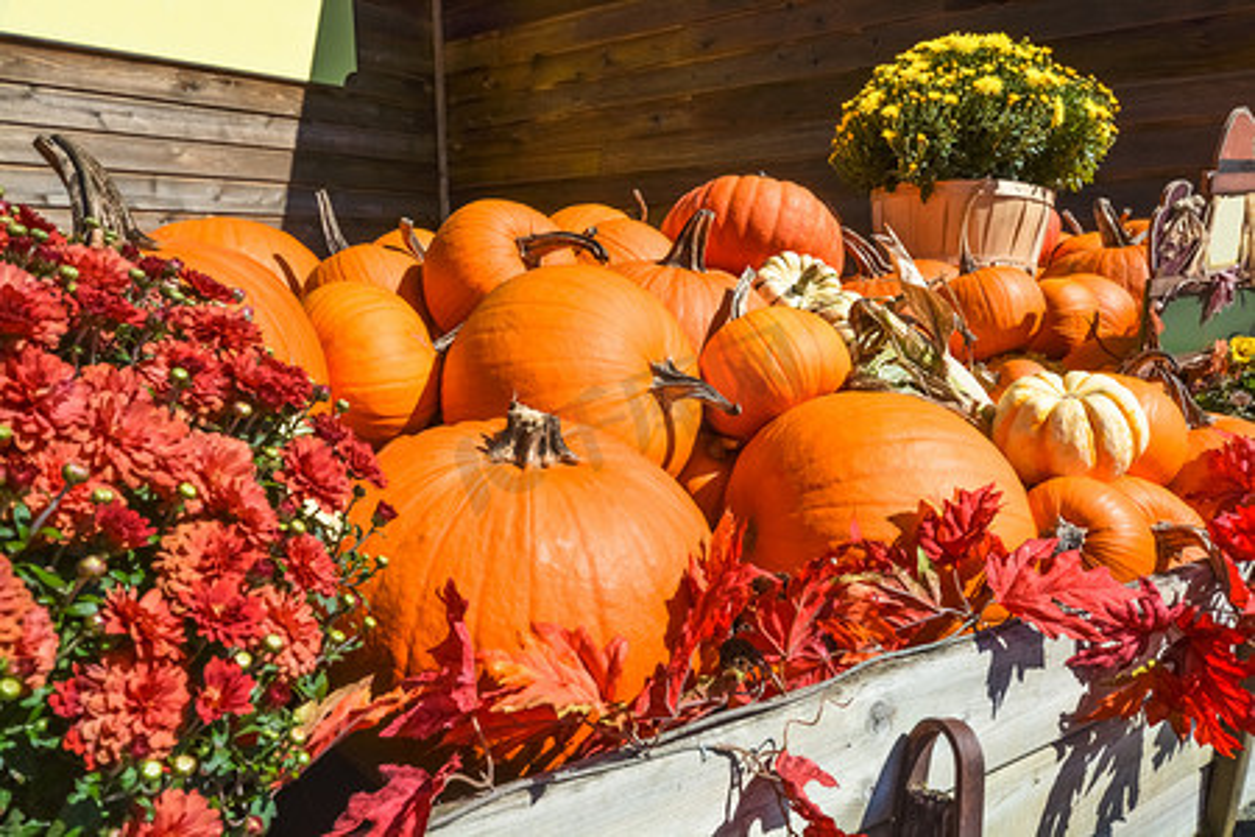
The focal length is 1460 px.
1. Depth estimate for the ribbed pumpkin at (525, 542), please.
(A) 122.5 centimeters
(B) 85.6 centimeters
A
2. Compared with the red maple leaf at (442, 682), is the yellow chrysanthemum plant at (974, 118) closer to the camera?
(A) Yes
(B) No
B
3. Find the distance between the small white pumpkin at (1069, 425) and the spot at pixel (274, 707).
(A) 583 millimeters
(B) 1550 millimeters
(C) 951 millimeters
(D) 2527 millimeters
C
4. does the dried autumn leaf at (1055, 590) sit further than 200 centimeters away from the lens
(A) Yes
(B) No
B
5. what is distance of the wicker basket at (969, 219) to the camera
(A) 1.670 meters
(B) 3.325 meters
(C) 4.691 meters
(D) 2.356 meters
D
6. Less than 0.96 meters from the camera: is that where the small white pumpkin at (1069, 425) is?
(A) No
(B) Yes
A
